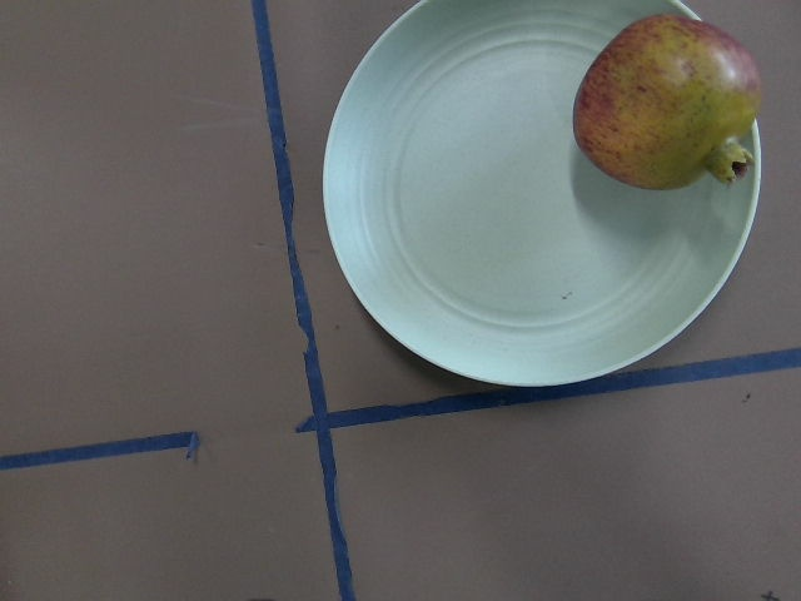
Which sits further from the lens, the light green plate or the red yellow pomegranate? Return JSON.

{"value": "light green plate"}

